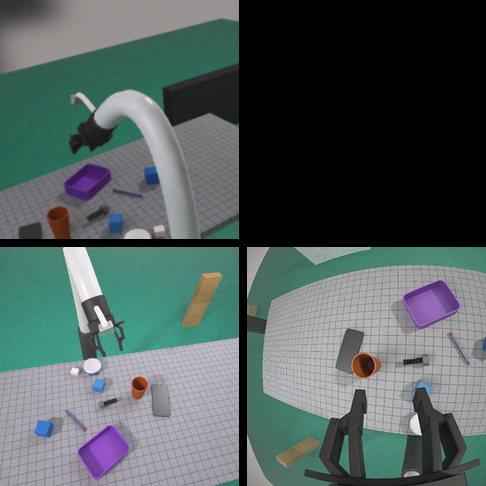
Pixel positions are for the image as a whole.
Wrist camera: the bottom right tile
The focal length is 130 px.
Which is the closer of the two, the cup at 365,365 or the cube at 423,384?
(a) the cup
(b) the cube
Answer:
b
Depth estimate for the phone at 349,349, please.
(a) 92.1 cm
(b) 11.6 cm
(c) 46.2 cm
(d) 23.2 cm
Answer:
c
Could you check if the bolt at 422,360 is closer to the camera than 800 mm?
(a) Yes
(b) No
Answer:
a
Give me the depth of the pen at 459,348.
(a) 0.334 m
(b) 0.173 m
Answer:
a
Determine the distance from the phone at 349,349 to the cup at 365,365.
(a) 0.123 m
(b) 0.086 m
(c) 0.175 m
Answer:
b
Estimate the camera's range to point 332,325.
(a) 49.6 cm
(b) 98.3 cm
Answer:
a
